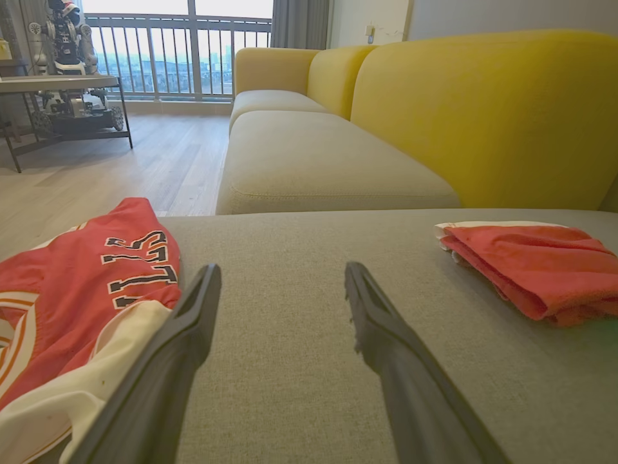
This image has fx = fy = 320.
- Relative to the camera, is the point at column 131, row 118 nearer than the point at column 478, row 43? (Y/N)
- N
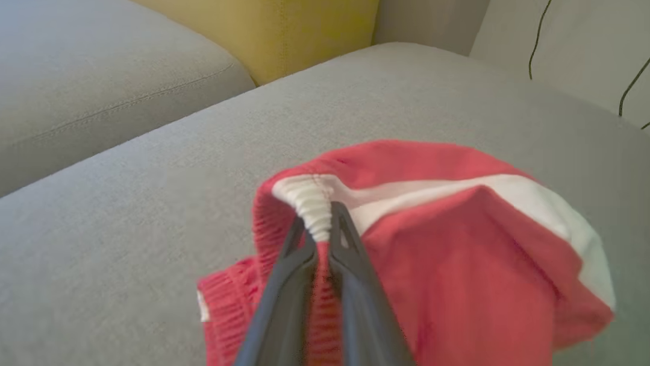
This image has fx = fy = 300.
- Relative to the camera, is the point at column 542, row 91 nearer than the point at column 614, row 224? (Y/N)
- N
